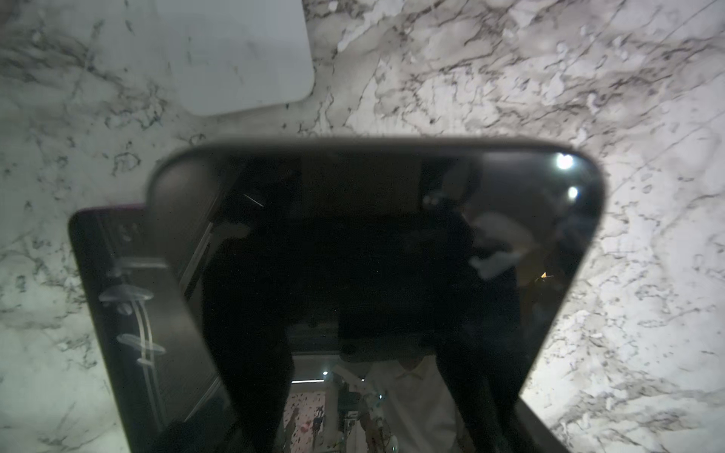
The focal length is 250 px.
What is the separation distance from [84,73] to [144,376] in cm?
14.8

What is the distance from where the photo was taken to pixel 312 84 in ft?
0.401

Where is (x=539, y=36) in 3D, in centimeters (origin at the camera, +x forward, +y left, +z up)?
(12.9, -8.4, 9.3)

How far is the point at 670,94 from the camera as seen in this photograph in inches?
5.34

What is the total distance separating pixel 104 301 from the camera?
13.1 centimetres

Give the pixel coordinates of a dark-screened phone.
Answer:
(373, 235)

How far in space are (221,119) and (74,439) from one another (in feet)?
0.656

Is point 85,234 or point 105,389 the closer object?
point 85,234

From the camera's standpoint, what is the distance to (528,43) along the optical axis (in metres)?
0.129

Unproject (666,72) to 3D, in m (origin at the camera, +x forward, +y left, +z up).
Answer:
(0.134, -0.155, 0.079)

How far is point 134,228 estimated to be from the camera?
0.126 metres

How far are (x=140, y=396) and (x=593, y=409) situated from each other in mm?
274

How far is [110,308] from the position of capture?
132 millimetres

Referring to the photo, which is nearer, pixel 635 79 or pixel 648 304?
pixel 635 79

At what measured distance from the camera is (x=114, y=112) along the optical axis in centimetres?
12.7

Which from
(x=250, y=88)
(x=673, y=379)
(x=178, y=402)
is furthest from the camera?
(x=673, y=379)

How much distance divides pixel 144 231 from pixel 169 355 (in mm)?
64

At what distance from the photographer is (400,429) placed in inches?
2.62
